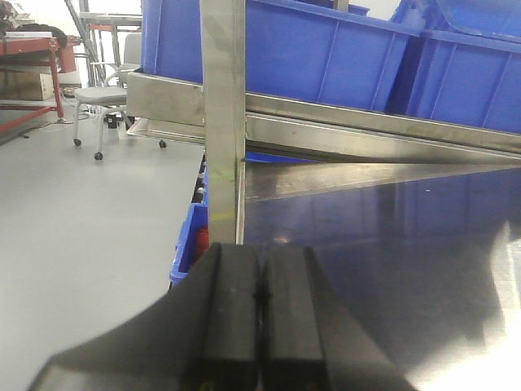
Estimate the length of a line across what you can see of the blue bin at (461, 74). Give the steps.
True size ≈ 14.5 cm
Edge pixels: (454, 122), (468, 36)
Size in pixels = √((468 − 454)² + (122 − 36)²) = 87 px
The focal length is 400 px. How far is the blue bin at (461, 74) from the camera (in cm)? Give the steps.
Distance from the camera = focal length × true size ÷ size in pixels = 400 × 14.5 ÷ 87 = 66.7 cm
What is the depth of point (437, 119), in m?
0.721
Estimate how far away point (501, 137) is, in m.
0.706
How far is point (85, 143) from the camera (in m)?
2.972
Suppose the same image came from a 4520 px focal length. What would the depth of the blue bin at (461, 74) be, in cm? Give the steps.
Distance from the camera = focal length × true size ÷ size in pixels = 4520 × 14.5 ÷ 87 = 753.3 cm
